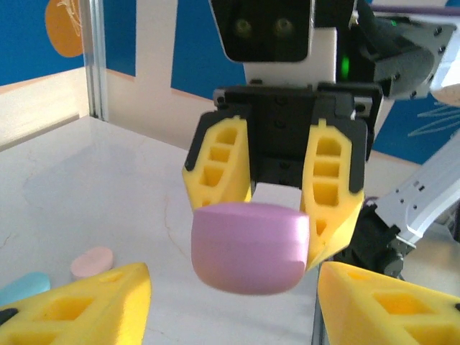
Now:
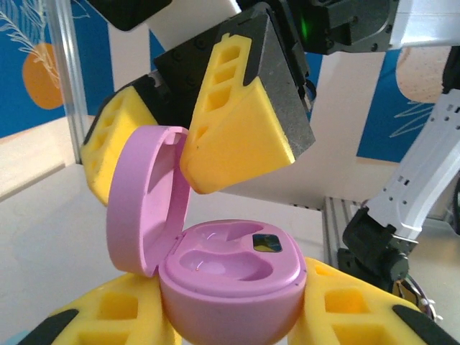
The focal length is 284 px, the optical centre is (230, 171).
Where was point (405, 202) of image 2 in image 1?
[415, 206]
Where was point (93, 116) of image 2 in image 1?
[111, 70]
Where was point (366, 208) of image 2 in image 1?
[375, 206]
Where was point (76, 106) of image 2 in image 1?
[95, 58]
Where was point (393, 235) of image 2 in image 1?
[396, 235]
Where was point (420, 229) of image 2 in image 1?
[421, 235]
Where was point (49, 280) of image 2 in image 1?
[59, 228]
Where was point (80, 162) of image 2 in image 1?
[95, 116]
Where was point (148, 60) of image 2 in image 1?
[174, 20]
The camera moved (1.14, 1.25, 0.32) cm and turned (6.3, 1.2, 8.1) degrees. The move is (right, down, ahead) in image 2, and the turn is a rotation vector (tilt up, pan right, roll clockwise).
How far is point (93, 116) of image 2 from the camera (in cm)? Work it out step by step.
Match in image 1: (111, 70)
Lens distortion: small
Without the rotation = (111, 70) rotated by (-6.3, -1.2, -8.1) degrees = (97, 121)
Shift in y = 121 - 116 = 5 px, too small to triangulate
Estimated depth: about 82.2 cm
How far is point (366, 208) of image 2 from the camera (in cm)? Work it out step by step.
Match in image 1: (375, 206)
Lens distortion: small
Without the rotation = (375, 206) rotated by (-6.3, -1.2, -8.1) degrees = (375, 217)
Shift in x = 375 - 366 = 9 px, too small to triangulate
Estimated depth: about 41.0 cm
